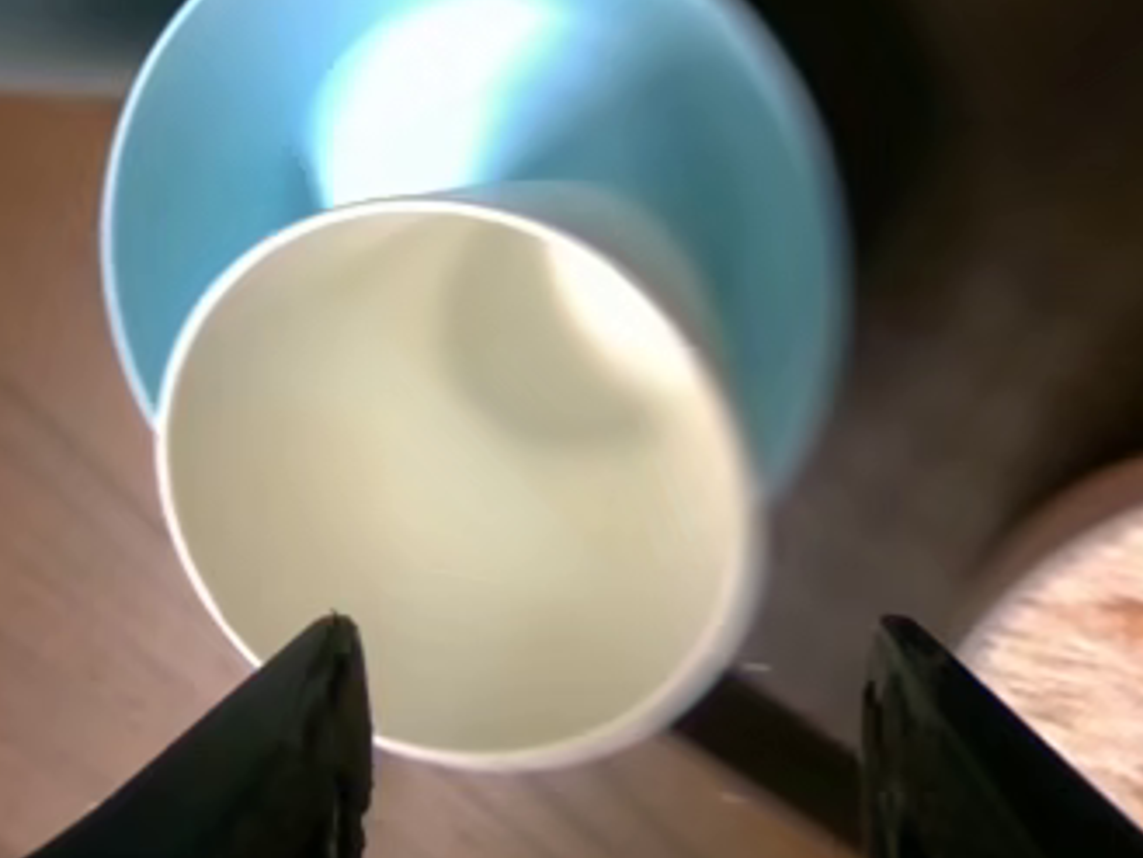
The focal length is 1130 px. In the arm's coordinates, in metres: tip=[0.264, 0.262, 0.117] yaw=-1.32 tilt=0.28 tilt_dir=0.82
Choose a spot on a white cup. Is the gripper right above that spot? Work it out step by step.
White cup: pixel (554, 415)
Spot straight below the gripper: (706, 355)
Offset right in the picture ≈ -0.027 m
Offset up in the picture ≈ -0.011 m
Picture right, in the arm's axes = (cos(yaw), sin(yaw)) = (cos(-1.32), sin(-1.32)) = (0.248, -0.969)
Picture up, in the arm's axes = (-sin(yaw), cos(yaw)) = (0.969, 0.248)
Move = offset right * picture right + offset up * picture up = -0.027 * (0.248, -0.969) + (-0.011) * (0.969, 0.248) = (-0.017, 0.023) m
Goal = tip + move = (0.264, 0.262) + (-0.017, 0.023) = (0.247, 0.285) m
Length of the move = sqrt((-0.017)^2 + 0.023^2) = 0.029 m
Lined up (within 0.02 m)? 0.029 >= 0.02, so no
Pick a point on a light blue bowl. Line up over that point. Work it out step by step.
Light blue bowl: pixel (460, 33)
Spot straight below the gripper: (706, 355)
Offset right in the picture ≈ -0.046 m
Offset up in the picture ≈ 0.061 m
Picture right, in the arm's axes = (cos(yaw), sin(yaw)) = (cos(-1.32), sin(-1.32)) = (0.248, -0.969)
Picture up, in the arm's axes = (-sin(yaw), cos(yaw)) = (0.969, 0.248)
Move = offset right * picture right + offset up * picture up = -0.046 * (0.248, -0.969) + 0.061 * (0.969, 0.248) = (0.048, 0.060) m
Goal = tip + move = (0.264, 0.262) + (0.048, 0.060) = (0.312, 0.322) m
Length of the move = sqrt(0.048^2 + 0.060^2) = 0.077 m
Lined up before moving (within 0.02 m)? 0.077 >= 0.02, so no
